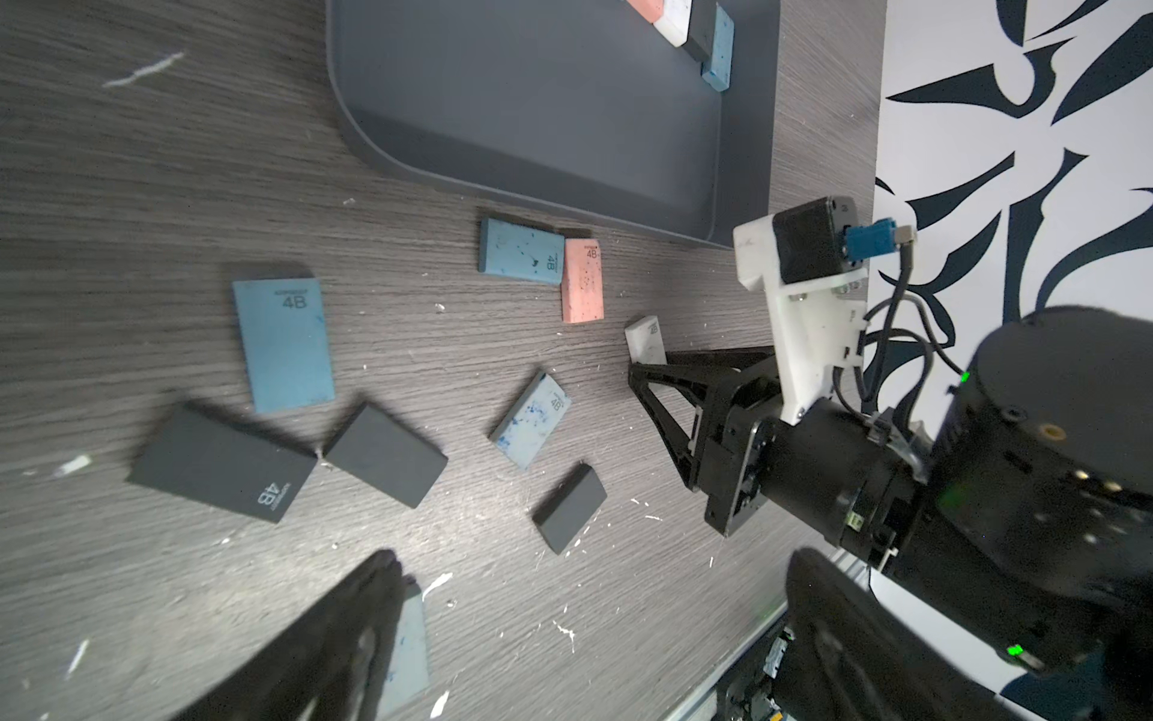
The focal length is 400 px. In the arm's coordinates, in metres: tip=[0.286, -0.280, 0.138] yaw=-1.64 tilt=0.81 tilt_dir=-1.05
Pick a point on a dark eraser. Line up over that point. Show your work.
Dark eraser: at (374, 449)
Going straight down, the gripper lands at: (423, 457)
Offset right in the picture ≈ -0.021 m
Offset up in the picture ≈ 0.008 m
Picture right, in the arm's axes = (cos(yaw), sin(yaw)) = (cos(-1.64), sin(-1.64)) = (-0.069, -0.998)
Picture up, in the arm's axes = (-sin(yaw), cos(yaw)) = (0.998, -0.069)
Move = offset right × picture right + offset up × picture up = -0.021 × (-0.069, -0.998) + 0.008 × (0.998, -0.069) = (0.009, 0.020) m
Target = tip + move = (0.286, -0.280) + (0.009, 0.020) = (0.295, -0.260) m
Length of the move = √(0.009² + 0.020²) = 0.022 m
Lined up to begin with (within 0.02 m)? 0.022 ≥ 0.02, so no
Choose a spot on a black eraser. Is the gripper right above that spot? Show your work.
Black eraser: at (206, 461)
Going straight down, the gripper lands at: (423, 457)
Offset right in the picture ≈ -0.071 m
Offset up in the picture ≈ 0.013 m
Picture right, in the arm's axes = (cos(yaw), sin(yaw)) = (cos(-1.64), sin(-1.64)) = (-0.069, -0.998)
Picture up, in the arm's axes = (-sin(yaw), cos(yaw)) = (0.998, -0.069)
Move = offset right × picture right + offset up × picture up = -0.071 × (-0.069, -0.998) + 0.013 × (0.998, -0.069) = (0.018, 0.070) m
Target = tip + move = (0.286, -0.280) + (0.018, 0.070) = (0.304, -0.210) m
Length of the move = √(0.018² + 0.070²) = 0.072 m
Lined up (within 0.02 m)? 0.072 ≥ 0.02, so no
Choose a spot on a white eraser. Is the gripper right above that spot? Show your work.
White eraser: at (642, 334)
Going straight down, the gripper lands at: (423, 457)
Offset right in the picture ≈ 0.145 m
Offset up in the picture ≈ 0.048 m
Picture right, in the arm's axes = (cos(yaw), sin(yaw)) = (cos(-1.64), sin(-1.64)) = (-0.069, -0.998)
Picture up, in the arm's axes = (-sin(yaw), cos(yaw)) = (0.998, -0.069)
Move = offset right × picture right + offset up × picture up = 0.145 × (-0.069, -0.998) + 0.048 × (0.998, -0.069) = (0.038, -0.148) m
Target = tip + move = (0.286, -0.280) + (0.038, -0.148) = (0.324, -0.428) m
Length of the move = √(0.038² + (-0.148)²) = 0.153 m
Lined up (within 0.02 m)? 0.153 ≥ 0.02, so no
